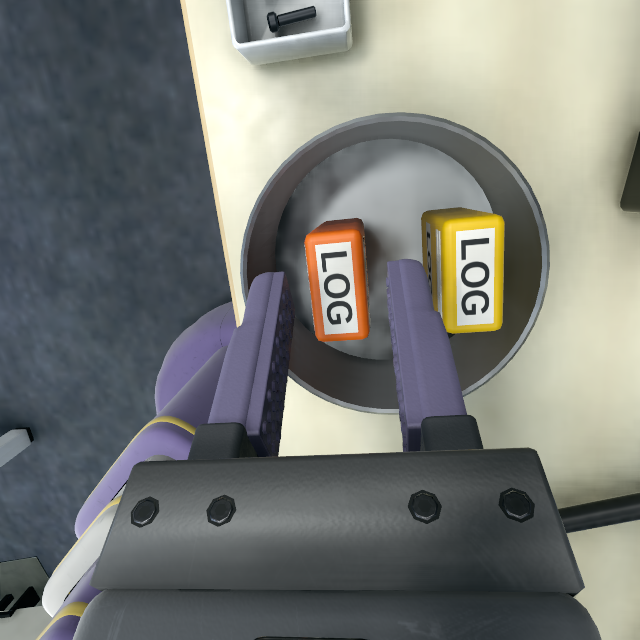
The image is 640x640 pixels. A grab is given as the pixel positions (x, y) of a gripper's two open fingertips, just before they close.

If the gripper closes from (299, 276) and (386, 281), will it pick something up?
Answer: Yes

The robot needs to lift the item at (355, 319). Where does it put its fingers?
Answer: [[291, 275], [395, 270]]

